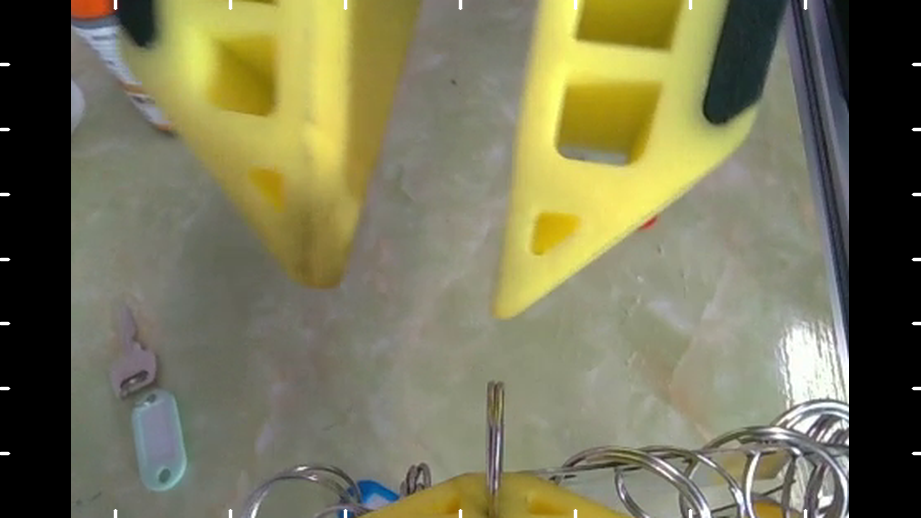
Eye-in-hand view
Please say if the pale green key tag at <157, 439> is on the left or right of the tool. left
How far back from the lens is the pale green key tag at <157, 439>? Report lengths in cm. 30.3 cm
